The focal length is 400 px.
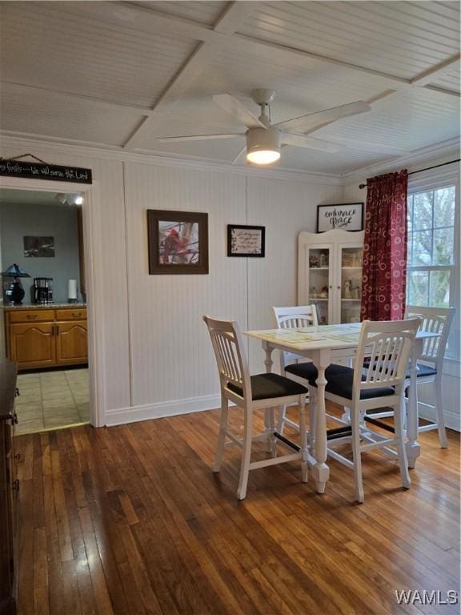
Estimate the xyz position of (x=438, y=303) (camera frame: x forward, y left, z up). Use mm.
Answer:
(3482, -1812, 31)

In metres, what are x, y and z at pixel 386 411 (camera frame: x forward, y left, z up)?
(3.70, -1.44, -0.96)

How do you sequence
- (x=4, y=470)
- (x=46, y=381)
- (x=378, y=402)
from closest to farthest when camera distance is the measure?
(x=4, y=470)
(x=378, y=402)
(x=46, y=381)

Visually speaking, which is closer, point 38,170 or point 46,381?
point 38,170

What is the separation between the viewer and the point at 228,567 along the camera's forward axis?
5.77 ft

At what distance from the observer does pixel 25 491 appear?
2.42 meters

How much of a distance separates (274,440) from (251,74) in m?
2.24

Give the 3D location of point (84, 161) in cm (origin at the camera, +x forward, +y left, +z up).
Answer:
(326, 119, 119)

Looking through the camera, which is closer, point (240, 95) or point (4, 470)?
point (4, 470)

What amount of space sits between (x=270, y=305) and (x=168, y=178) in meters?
1.63

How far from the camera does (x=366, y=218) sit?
12.8 feet

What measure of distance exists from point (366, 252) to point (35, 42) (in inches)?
122

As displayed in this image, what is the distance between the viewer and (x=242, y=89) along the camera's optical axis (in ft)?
7.47

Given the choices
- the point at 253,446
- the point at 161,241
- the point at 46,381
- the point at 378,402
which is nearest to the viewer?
the point at 378,402

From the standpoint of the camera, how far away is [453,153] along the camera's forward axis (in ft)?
10.7

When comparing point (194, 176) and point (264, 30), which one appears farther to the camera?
point (194, 176)

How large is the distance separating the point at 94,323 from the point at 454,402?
3079mm

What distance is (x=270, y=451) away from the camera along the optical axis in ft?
9.21

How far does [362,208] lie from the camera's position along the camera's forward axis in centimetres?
409

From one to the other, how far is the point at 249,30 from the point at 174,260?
2171 millimetres

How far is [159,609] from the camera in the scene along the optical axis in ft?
5.04

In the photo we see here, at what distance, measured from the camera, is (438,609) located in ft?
5.04

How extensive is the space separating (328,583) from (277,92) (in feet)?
8.13
